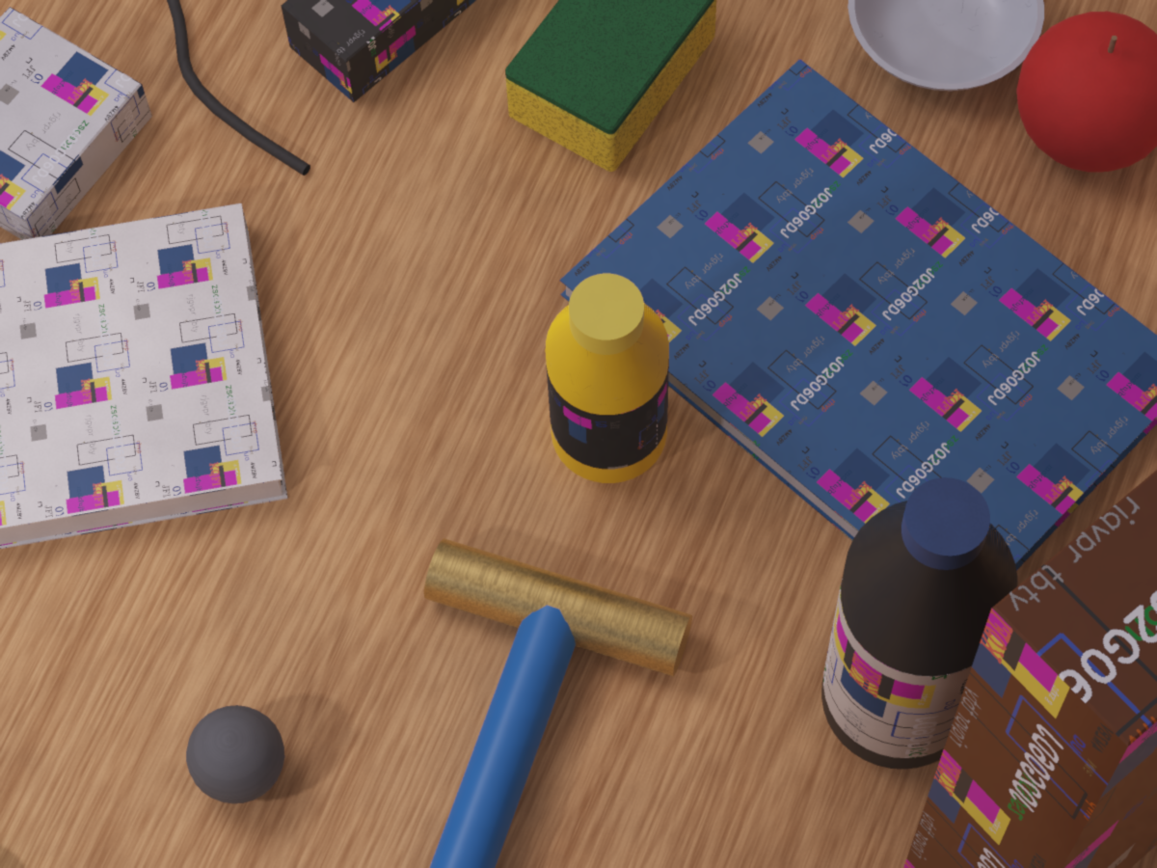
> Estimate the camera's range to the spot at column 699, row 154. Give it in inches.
Around 46.4 in.
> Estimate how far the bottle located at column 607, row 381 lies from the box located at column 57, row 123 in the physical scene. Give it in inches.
Around 12.0 in.
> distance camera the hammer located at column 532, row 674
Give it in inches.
Around 41.9 in.
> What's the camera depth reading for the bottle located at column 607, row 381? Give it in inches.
Around 41.2 in.
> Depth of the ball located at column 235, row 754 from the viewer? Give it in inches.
Around 40.8 in.
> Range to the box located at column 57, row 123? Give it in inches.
Around 46.3 in.
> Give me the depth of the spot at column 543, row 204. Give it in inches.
Around 46.7 in.
